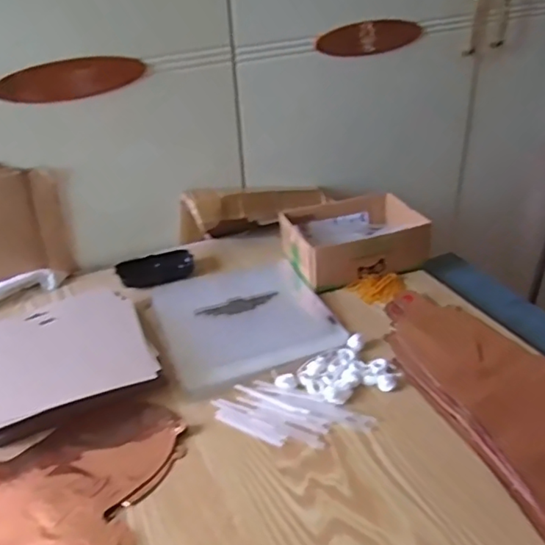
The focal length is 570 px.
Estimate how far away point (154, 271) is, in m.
0.833
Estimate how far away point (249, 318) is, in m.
0.730
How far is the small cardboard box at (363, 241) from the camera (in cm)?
82.8
